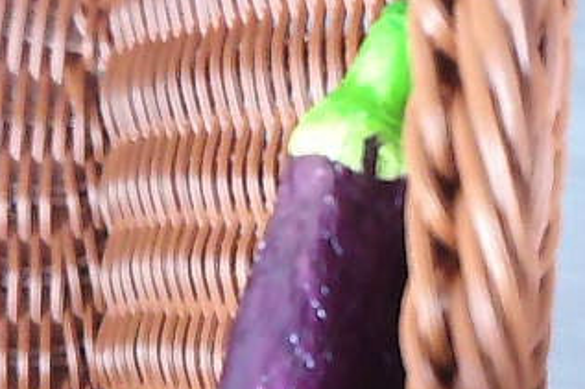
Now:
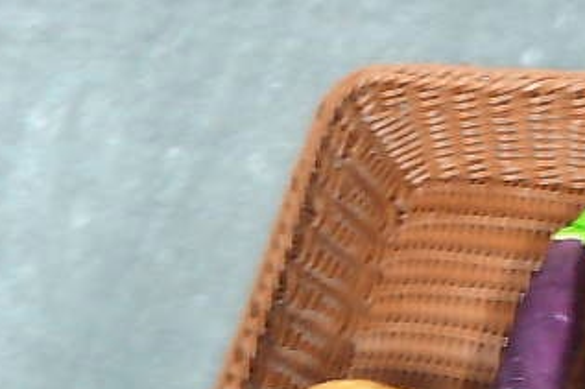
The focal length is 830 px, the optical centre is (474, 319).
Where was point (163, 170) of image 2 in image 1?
hidden
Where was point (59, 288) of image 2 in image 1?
hidden
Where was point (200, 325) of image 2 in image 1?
out of view
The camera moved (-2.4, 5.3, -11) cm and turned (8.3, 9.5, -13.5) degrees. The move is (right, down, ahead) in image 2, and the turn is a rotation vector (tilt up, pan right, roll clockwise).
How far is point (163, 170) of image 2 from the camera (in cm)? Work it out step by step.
Match in image 1: hidden, so can't triangulate
Estimated depth ≈ 50.0 cm
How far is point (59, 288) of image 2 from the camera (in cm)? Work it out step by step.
Match in image 1: hidden, so can't triangulate
Estimated depth ≈ 47.9 cm
